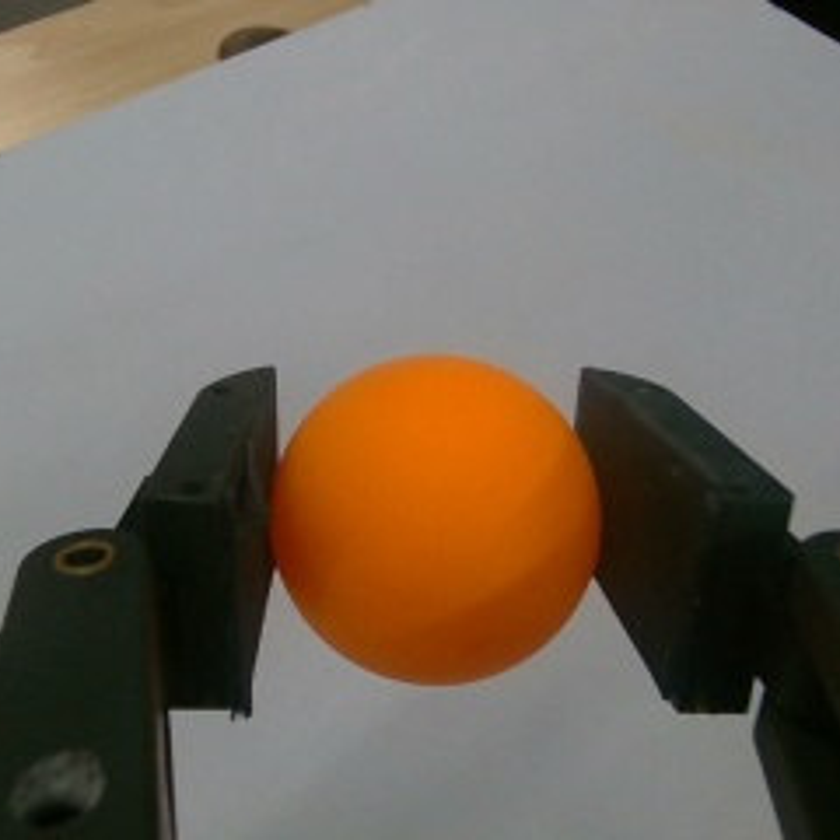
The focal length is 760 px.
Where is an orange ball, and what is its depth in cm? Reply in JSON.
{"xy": [435, 484], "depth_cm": 8.6}
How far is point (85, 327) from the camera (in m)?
0.264
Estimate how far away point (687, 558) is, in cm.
7.7
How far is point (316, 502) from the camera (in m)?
0.091
